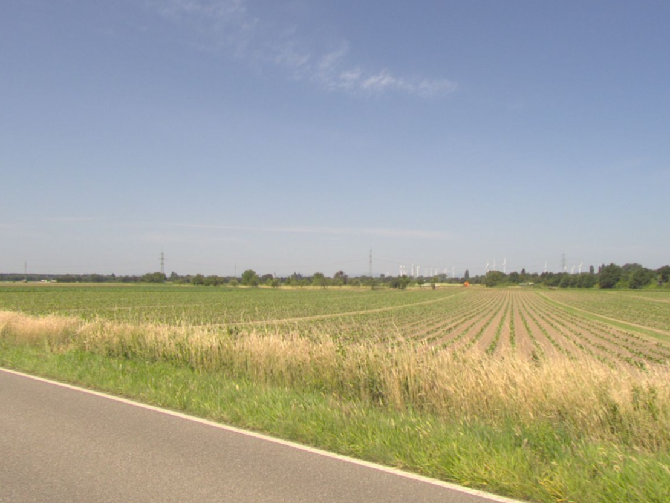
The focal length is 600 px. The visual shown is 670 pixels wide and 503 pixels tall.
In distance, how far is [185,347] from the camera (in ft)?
35.0

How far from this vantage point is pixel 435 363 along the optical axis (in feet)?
47.9

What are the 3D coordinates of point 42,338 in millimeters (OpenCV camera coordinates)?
(-6536, 1886, 13425)

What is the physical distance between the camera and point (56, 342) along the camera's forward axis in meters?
13.9

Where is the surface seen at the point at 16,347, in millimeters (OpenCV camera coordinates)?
(-6743, 1971, 12718)

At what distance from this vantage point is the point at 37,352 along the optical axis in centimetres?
1185

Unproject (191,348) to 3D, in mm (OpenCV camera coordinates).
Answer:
(-2522, 1660, 10537)

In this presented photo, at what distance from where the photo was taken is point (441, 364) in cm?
1444

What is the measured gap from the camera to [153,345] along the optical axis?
10.7 metres

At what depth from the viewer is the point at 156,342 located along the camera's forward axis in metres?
10.8

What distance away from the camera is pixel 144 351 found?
1110cm

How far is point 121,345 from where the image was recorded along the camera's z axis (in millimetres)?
11290
